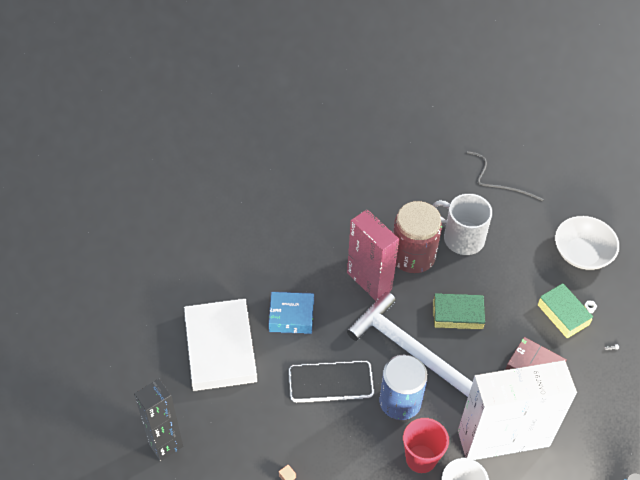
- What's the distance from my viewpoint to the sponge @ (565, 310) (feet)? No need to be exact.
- Depth: 6ft.
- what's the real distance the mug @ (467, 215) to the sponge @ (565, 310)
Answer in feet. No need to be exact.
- Just about 1ft.
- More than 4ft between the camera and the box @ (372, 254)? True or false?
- True.
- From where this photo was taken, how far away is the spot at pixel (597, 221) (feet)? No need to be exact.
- It's 6ft away.
